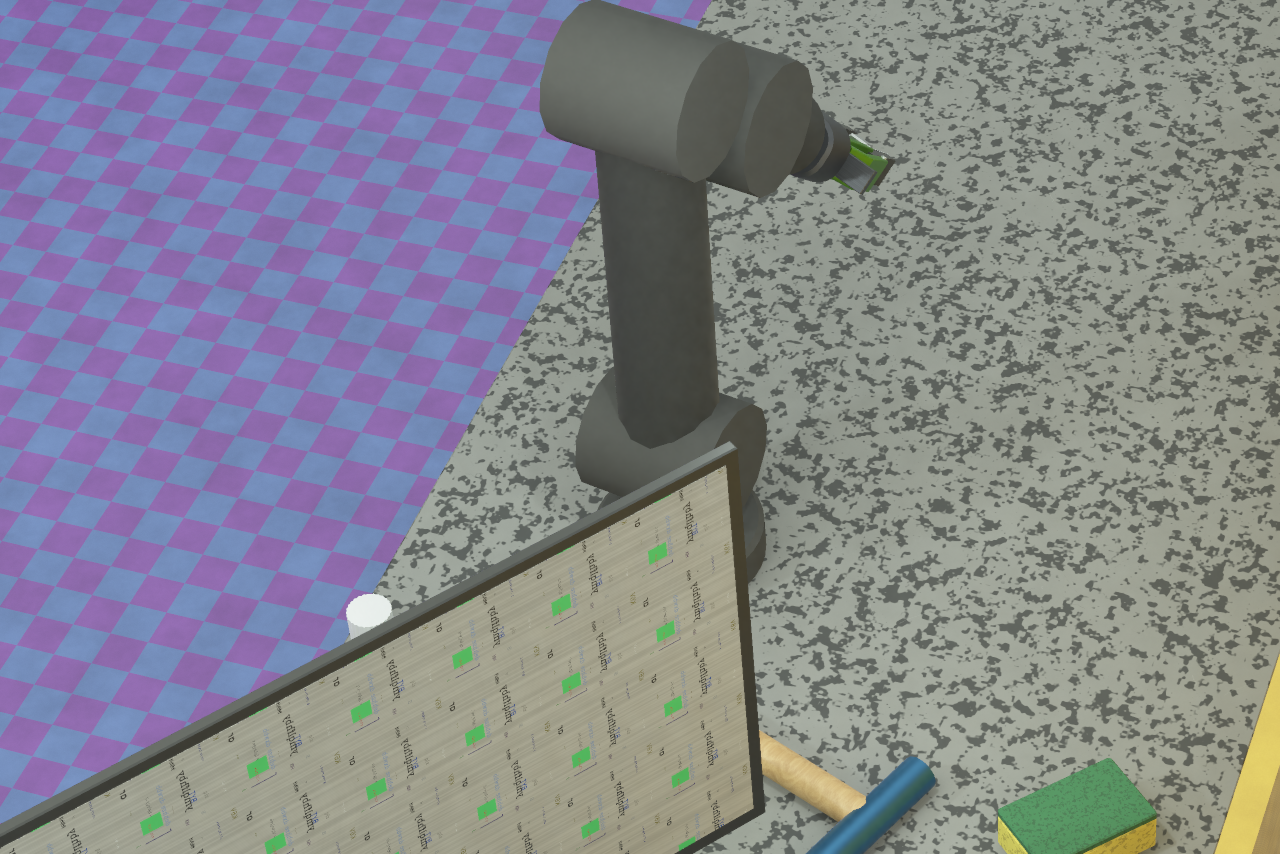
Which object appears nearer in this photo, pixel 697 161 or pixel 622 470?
pixel 697 161

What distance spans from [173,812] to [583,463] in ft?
2.18

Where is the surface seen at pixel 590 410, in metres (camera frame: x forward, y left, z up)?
(2.520, 0.035, 0.012)

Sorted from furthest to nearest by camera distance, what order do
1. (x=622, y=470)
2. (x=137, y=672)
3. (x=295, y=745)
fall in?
(x=137, y=672) → (x=622, y=470) → (x=295, y=745)

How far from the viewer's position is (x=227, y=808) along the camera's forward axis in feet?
6.41

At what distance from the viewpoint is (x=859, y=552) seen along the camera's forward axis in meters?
2.61

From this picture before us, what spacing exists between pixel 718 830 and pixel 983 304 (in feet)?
2.27

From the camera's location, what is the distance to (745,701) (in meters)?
2.18

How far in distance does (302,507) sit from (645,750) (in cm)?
154.6

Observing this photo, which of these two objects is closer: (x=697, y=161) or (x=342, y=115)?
(x=697, y=161)

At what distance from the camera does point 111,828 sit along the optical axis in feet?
6.26

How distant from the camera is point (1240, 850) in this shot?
6.633 feet

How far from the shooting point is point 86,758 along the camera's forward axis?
3.42 metres

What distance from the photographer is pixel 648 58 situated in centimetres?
227.9

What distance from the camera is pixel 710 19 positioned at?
10.115 feet

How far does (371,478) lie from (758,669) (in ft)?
3.95

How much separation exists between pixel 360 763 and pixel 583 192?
2.03 m

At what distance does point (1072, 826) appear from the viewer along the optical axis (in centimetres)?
236.1

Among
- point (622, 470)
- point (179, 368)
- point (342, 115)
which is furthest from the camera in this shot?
point (342, 115)

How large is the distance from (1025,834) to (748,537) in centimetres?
34.1

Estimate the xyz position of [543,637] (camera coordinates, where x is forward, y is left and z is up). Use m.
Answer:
(2.028, 0.055, -0.121)

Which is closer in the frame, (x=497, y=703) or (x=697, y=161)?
(x=497, y=703)

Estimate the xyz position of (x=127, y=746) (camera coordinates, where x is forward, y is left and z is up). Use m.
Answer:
(3.428, 0.498, -0.310)
